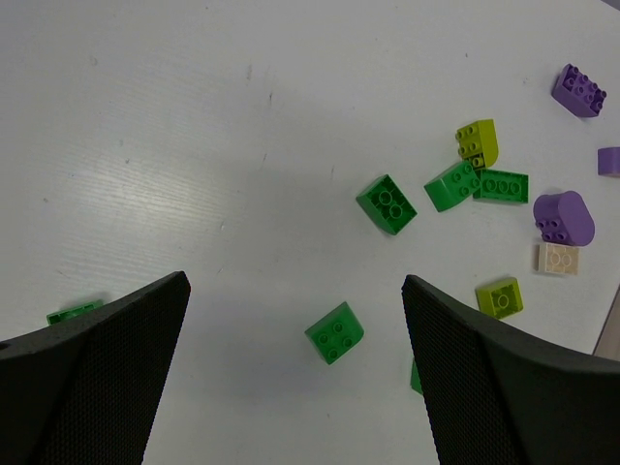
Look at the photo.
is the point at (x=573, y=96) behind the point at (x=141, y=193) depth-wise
Yes
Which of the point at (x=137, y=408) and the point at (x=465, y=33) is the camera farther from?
The point at (x=465, y=33)
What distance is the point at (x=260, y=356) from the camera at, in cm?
32.4 cm
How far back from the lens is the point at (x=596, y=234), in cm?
44.8 cm
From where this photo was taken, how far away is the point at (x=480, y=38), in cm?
40.6 cm
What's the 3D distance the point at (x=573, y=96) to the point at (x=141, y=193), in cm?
46.5 cm
